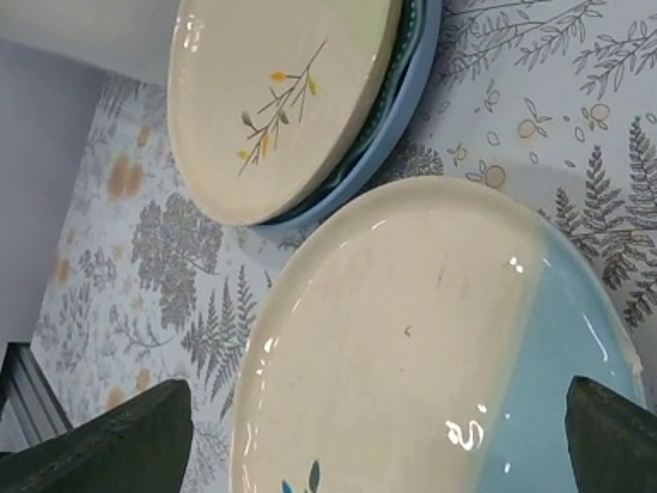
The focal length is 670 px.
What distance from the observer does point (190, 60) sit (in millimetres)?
447

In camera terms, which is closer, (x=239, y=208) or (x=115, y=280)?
(x=239, y=208)

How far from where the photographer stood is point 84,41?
1.548 ft

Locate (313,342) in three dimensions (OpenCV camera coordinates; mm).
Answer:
(-6, 42, 291)

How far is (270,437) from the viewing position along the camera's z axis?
0.301 m

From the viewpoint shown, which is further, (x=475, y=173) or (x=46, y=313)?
(x=46, y=313)

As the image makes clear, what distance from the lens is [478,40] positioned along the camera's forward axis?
31.7 cm

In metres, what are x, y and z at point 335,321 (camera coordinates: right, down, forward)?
(0.003, 0.032, 0.282)

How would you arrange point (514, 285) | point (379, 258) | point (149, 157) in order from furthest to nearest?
1. point (149, 157)
2. point (379, 258)
3. point (514, 285)

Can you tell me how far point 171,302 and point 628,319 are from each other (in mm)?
362

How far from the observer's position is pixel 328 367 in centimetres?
28.0

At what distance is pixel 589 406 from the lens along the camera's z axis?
12.6 centimetres

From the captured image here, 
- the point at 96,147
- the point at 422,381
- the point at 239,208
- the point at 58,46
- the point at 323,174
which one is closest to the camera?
the point at 422,381

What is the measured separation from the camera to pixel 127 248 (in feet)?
1.964

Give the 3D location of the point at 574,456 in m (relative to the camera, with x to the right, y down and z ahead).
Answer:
(0.052, 0.045, 0.136)

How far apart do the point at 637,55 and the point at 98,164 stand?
22.26 inches

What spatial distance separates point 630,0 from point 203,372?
33.3cm

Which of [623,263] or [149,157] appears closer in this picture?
[623,263]

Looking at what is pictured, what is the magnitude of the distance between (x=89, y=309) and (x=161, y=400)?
55.2 cm

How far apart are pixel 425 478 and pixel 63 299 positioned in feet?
1.868

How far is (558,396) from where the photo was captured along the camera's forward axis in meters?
0.194

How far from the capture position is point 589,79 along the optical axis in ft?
0.865

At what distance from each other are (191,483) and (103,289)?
25.1cm
